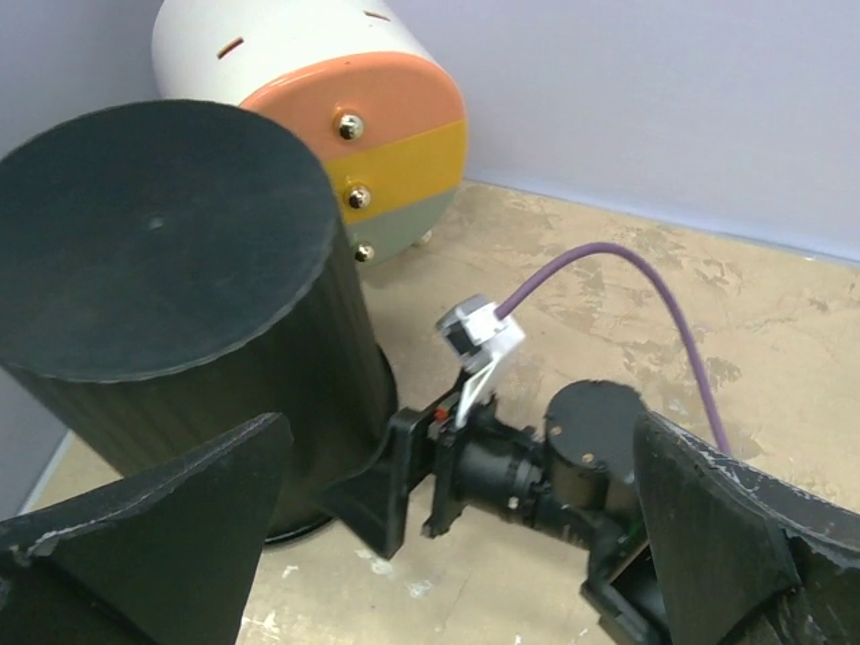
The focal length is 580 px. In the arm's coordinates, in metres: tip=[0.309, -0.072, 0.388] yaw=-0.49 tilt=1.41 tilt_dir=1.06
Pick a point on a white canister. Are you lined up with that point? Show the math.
White canister: pixel (277, 55)
Going straight down, the gripper lands at: (426, 608)
Offset right in the image ≈ -0.130 m
Offset up in the image ≈ 0.316 m
Image right, in the arm's axes = (cos(yaw), sin(yaw)) = (cos(-0.49), sin(-0.49)) = (0.882, -0.471)
Image up, in the arm's axes = (-sin(yaw), cos(yaw)) = (0.471, 0.882)
Move = offset right × image right + offset up × image up = -0.130 × (0.882, -0.471) + 0.316 × (0.471, 0.882) = (0.034, 0.340) m
Goal = tip + move = (0.309, -0.072) + (0.034, 0.340) = (0.343, 0.268) m
Length of the move = √(0.034² + 0.340²) = 0.342 m
Lined up (within 0.02 m)? 0.342 ≥ 0.02, so no
